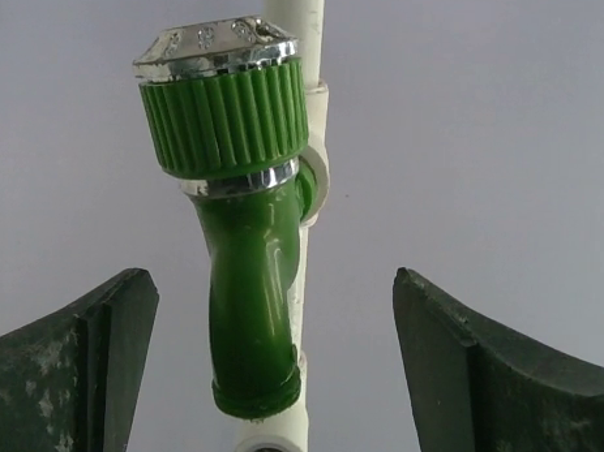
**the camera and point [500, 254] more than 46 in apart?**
Nope.

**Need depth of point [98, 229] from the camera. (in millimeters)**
663 mm.

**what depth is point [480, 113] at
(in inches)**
27.4 in.

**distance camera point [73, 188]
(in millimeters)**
660 mm.

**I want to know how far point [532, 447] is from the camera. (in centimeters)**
6.2 cm.

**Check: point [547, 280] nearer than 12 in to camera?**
Nope.

